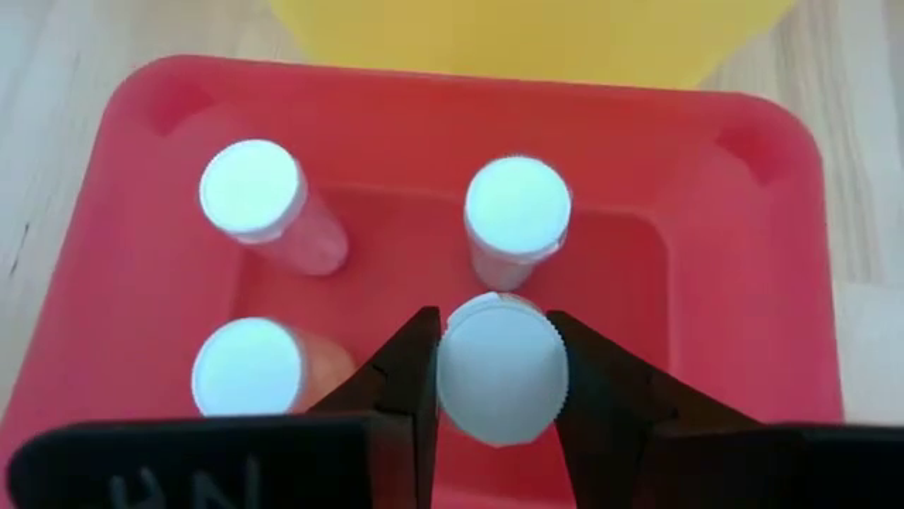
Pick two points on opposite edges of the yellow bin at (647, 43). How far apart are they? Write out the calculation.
True span ≈ 15.8 cm
Edges: (300, 43), (742, 43)
Span in the image = 742 − 300 = 442 px
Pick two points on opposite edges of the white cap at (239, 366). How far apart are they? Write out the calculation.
True span ≈ 2.6 cm
Edges: (194, 366), (302, 366)
Span in the image = 302 − 194 = 108 px
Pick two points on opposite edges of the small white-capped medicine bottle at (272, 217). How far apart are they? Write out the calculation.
True span ≈ 2.4 cm
Edges: (253, 248), (302, 171)
Span in the image = √((302 − 253)² + (248 − 171)²) = 91 px
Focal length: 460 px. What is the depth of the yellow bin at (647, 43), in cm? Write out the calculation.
Distance from the camera = focal length × true span ÷ span in the image = 460 × 15.8 ÷ 442 = 16.4 cm
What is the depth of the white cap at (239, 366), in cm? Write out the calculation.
Distance from the camera = focal length × true span ÷ span in the image = 460 × 2.6 ÷ 108 = 11.1 cm
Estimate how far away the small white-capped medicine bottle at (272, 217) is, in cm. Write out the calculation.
Distance from the camera = focal length × true span ÷ span in the image = 460 × 2.4 ÷ 91 = 12.1 cm
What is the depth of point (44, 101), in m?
0.203
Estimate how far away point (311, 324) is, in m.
0.173
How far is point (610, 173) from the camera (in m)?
0.158
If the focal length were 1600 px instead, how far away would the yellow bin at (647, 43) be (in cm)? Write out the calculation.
Distance from the camera = focal length × true span ÷ span in the image = 1600 × 15.8 ÷ 442 = 57.2 cm
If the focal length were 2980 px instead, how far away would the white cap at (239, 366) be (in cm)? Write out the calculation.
Distance from the camera = focal length × true span ÷ span in the image = 2980 × 2.6 ÷ 108 = 71.7 cm
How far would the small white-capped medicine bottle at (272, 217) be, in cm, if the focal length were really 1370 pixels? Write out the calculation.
Distance from the camera = focal length × true span ÷ span in the image = 1370 × 2.4 ÷ 91 = 36.1 cm
